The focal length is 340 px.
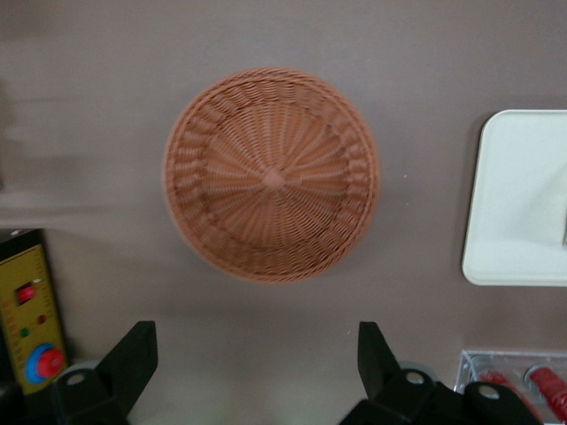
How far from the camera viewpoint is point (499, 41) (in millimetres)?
460

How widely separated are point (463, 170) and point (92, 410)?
53.6 centimetres

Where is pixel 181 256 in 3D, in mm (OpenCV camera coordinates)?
(-170, 64, 557)

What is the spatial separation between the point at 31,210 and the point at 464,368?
76.6cm

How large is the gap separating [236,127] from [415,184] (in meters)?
0.278

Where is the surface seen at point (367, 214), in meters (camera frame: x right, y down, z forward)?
(0.110, -0.003, 0.466)

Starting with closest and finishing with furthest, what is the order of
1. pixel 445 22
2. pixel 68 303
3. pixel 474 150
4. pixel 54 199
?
pixel 445 22
pixel 474 150
pixel 54 199
pixel 68 303

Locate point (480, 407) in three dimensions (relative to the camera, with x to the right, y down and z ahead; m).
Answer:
(0.051, 0.050, 0.090)

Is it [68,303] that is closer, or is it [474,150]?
[474,150]

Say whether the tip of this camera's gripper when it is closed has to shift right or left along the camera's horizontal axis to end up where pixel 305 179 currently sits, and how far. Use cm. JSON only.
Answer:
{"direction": "right", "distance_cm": 4.0}

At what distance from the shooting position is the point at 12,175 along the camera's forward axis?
1.746 feet

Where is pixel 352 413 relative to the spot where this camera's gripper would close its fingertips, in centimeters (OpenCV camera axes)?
(2.8, -0.5, -8.1)

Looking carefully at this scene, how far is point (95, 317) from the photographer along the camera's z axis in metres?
0.592

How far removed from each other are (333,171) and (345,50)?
0.545 ft

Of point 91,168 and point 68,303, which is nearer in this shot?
point 91,168

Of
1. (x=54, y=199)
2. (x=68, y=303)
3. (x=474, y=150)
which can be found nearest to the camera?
(x=474, y=150)

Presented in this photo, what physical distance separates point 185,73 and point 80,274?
0.371m

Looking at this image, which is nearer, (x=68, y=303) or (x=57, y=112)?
(x=57, y=112)

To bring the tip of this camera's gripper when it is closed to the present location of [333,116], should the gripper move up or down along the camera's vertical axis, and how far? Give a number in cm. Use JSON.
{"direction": "up", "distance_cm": 18.7}

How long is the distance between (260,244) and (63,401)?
43.6 cm

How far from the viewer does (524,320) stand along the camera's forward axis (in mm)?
565

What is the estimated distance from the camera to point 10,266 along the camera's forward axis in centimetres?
48.3

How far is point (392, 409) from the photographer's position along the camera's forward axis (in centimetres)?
8.5

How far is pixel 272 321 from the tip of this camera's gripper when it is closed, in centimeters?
43.7

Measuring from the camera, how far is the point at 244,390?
24.37 inches

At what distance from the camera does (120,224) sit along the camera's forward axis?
54.6cm

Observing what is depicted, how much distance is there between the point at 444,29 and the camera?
45.9 cm
